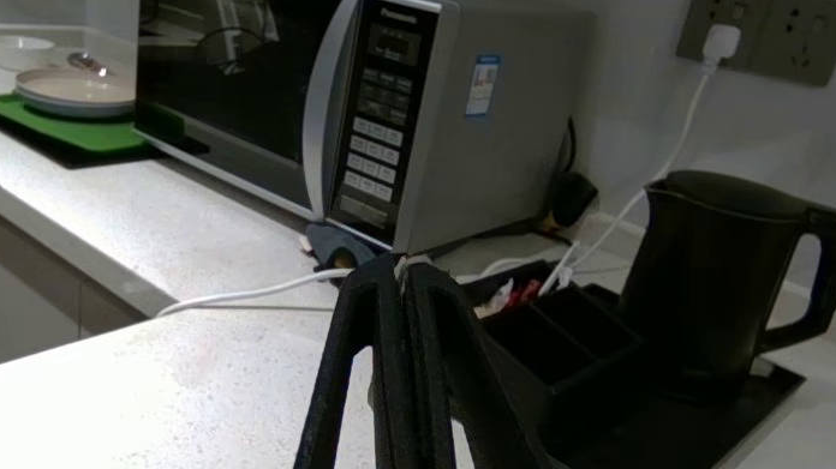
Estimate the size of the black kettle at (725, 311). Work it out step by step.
True span ≈ 19.5 cm
Edges: (705, 395), (758, 183)
Span in pixels = √((758 − 705)² + (395 − 183)²) = 219 px
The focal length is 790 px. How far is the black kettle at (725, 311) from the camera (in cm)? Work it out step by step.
Distance = focal length × true span / span in pixels = 790 × 19.5 / 219 = 70.3 cm
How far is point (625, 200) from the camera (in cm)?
102.9
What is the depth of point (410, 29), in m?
0.762
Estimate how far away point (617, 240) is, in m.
1.031
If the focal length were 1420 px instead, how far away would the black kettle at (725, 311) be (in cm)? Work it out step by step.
Distance = focal length × true span / span in pixels = 1420 × 19.5 / 219 = 126.4 cm
